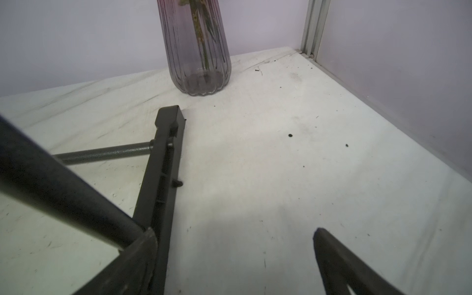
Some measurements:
### Is the purple vase at pixel column 197, row 51 rightward of where the gripper currently is?
No.

### How much does the wrist need to advance for the fingertips to be even with the purple vase at pixel column 197, row 51? Use centimeters.
About 20.4 centimeters.

